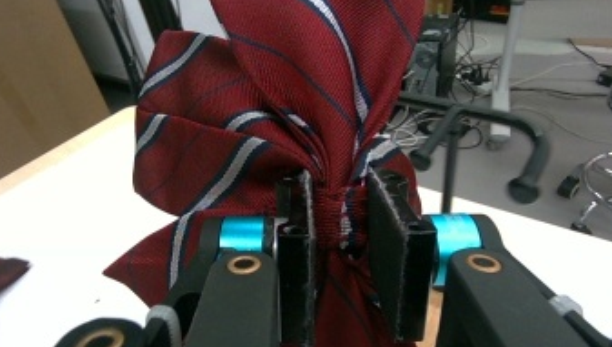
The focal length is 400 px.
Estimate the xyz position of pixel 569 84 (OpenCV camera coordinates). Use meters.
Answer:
(1.201, -0.406, 1.829)

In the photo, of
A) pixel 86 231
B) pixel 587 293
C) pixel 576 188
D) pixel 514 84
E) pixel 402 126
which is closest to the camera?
pixel 587 293

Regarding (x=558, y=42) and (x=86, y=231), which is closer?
(x=86, y=231)

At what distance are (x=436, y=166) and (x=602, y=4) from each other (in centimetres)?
80.6

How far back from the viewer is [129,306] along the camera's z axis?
37.3 cm

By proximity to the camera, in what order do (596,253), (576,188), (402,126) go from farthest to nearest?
(402,126)
(576,188)
(596,253)

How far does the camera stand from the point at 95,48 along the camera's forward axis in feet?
7.079

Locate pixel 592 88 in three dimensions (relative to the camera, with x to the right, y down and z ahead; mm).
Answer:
(1269, -377, 1774)

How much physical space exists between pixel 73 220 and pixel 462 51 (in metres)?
2.101

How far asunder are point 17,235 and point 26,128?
153.3 centimetres

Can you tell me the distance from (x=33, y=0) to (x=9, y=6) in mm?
91

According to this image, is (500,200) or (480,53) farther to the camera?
(480,53)

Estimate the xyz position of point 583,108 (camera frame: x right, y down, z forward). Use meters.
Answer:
(1.159, -0.272, 1.670)

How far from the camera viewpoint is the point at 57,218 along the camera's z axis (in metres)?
0.498

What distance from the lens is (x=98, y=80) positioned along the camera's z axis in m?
2.321

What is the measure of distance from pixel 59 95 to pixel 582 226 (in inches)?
82.06

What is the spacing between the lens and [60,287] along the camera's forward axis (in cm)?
40.3

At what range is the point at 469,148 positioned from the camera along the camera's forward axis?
1563 mm

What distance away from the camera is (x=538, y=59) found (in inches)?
81.16

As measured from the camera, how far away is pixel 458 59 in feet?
6.763

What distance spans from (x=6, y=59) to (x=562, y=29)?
2.200m

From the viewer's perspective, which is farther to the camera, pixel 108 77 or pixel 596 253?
pixel 108 77

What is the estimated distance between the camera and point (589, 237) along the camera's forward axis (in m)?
0.390
